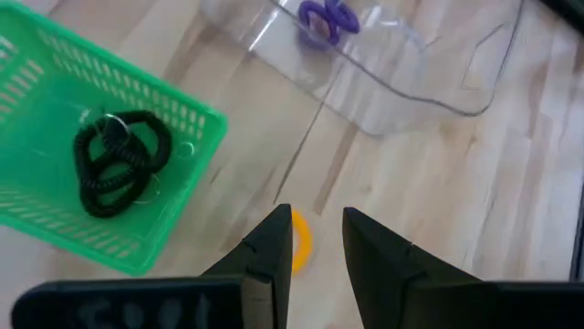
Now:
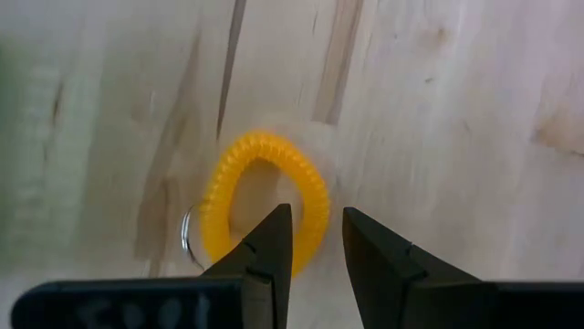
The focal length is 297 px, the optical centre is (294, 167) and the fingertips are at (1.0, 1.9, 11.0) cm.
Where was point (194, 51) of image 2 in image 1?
[272, 172]
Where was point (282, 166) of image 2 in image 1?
[298, 227]
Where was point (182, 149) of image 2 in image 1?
[257, 208]
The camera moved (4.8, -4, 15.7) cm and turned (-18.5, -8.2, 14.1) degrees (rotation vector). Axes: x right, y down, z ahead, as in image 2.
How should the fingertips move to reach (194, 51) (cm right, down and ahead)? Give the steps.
Match in image 1: (272, 172)
Lens distortion: small
Corrected for the turn = (272, 172) rotated by (18.5, 8.2, -14.1) degrees = (304, 74)
Disparity in x = 304 - 194 = 110 px
Pixels from centre = 304 - 294 = 10 px
Depth = (focal length * move right - pixels from centre * move ahead) / disparity = (297 * 4.8 - 10 * 15.7) / 110 = (1425.6 - 157) / 110 = 1268.6 / 110 = 11.5 cm
Right of the camera = (x - centre x) * depth / focal length = (194 - 294) * 11.5 / 297 = -3.9 cm
Down from the camera = (y - centre y) * depth / focal length = (51 - 167) * 11.5 / 297 = -4.5 cm
Offset = (right, down, depth) - fingertips = (-3.9, -4.5, 11.5) - (1.0, 1.9, 11.0) = (-4.9, -6.4, 0.5) cm
Between the fingers? no
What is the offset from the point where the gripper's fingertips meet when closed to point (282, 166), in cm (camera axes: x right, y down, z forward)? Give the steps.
Match in image 1: (298, 227)
Lens distortion: small
Corrected for the turn = (298, 227) rotated by (18.5, 8.2, -14.1) degrees = (343, 123)
Disparity in x = 343 - 282 = 61 px
Pixels from centre = 343 - 294 = 49 px
Depth = (focal length * move right - pixels from centre * move ahead) / disparity = (297 * 4.8 - 49 * 15.7) / 61 = (1425.6 - 769.3) / 61 = 656.3 / 61 = 10.8 cm
Right of the camera = (x - centre x) * depth / focal length = (282 - 294) * 10.8 / 297 = -0.4 cm
Down from the camera = (y - centre y) * depth / focal length = (166 - 167) * 10.8 / 297 = 0.0 cm
Offset = (right, down, depth) - fingertips = (-0.4, 0.0, 10.8) - (1.0, 1.9, 11.0) = (-1.4, -1.9, -0.2) cm
Between the fingers? no
